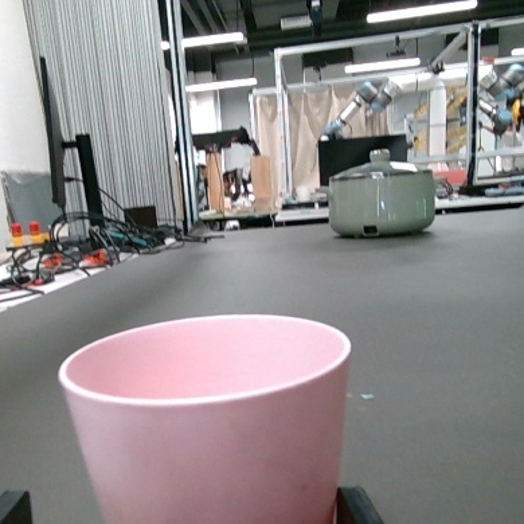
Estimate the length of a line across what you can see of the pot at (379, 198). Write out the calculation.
Physical size ~ 23.7 cm
Opposite edges: (329, 192), (434, 192)
Size in pixels = 434 - 329 = 105 px
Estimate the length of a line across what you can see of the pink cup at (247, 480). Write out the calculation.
Physical size ~ 5.9 cm
Opposite edges: (92, 480), (337, 480)
Size in pixels = 337 - 92 = 245 px
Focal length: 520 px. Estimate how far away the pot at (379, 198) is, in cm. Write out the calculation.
Depth = focal length * physical size / size in pixels = 520 * 23.7 / 105 = 117.4 cm
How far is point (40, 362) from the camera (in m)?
0.444
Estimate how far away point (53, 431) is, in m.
0.298
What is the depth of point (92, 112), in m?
2.929
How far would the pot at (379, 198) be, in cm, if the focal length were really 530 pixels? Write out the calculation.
Depth = focal length * physical size / size in pixels = 530 * 23.7 / 105 = 119.6 cm
